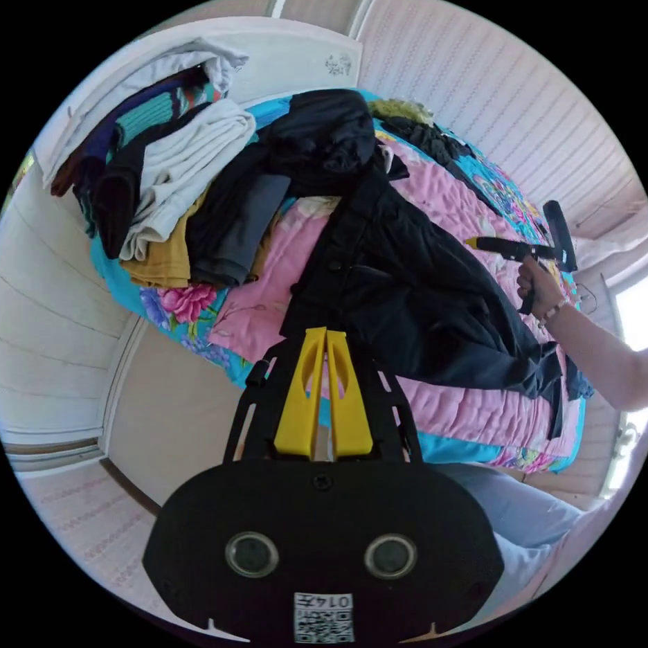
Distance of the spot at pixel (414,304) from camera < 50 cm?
yes
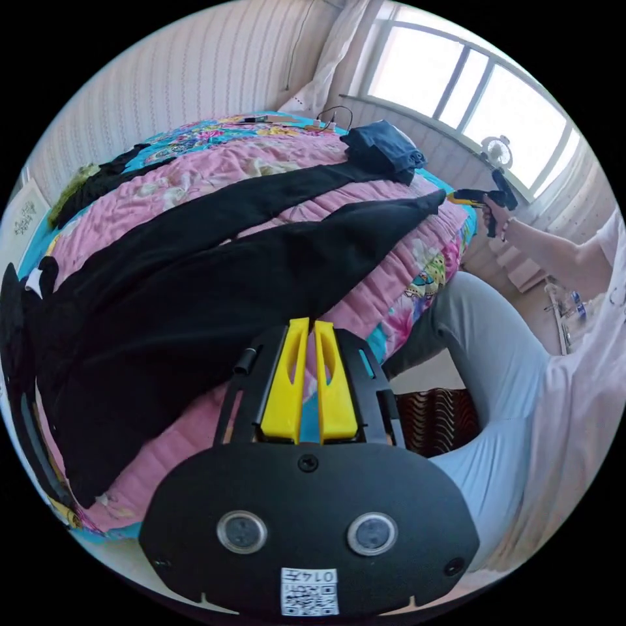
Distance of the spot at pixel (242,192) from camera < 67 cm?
yes
